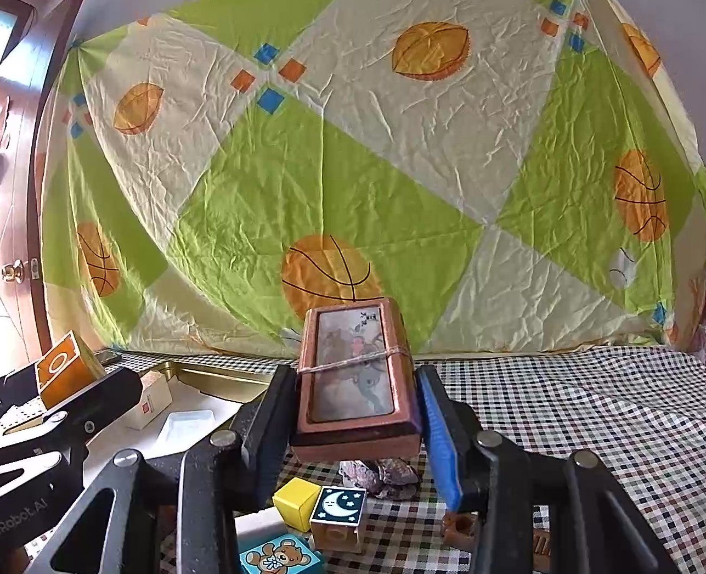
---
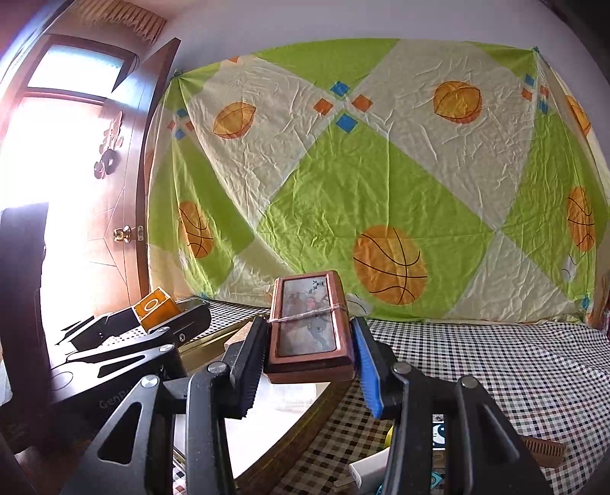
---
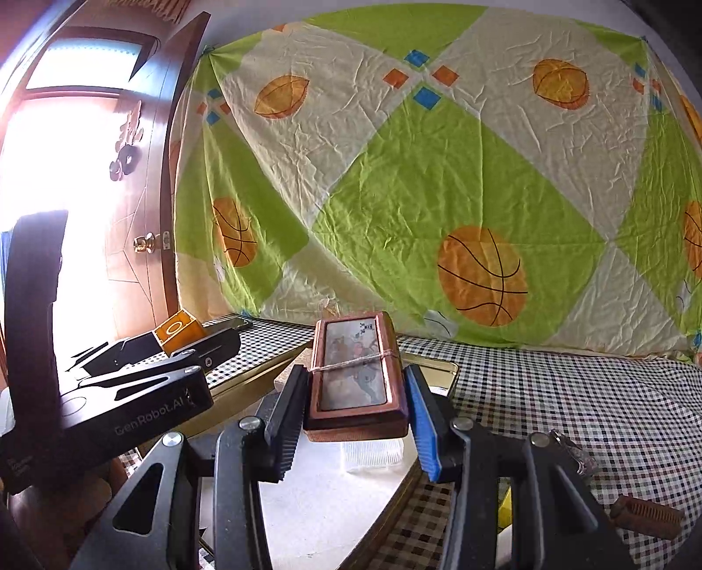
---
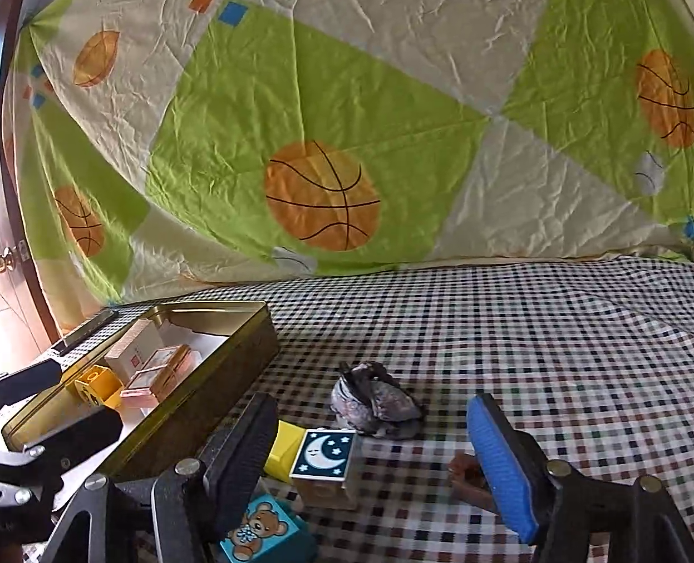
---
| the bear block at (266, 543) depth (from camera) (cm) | 12 |
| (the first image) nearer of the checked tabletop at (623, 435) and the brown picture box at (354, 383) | brown picture box |
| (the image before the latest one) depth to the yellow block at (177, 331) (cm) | 15 |
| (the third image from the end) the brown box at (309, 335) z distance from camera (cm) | 11 |
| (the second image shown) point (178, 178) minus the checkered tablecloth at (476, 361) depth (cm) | 32 |
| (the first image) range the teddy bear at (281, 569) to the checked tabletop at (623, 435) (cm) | 33 |
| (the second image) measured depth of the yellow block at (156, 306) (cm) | 14 |
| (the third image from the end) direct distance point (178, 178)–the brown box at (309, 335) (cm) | 69 |
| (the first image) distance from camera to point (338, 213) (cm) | 49 |
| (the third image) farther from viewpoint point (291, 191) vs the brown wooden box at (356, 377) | point (291, 191) |
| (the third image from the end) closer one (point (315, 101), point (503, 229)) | point (503, 229) |
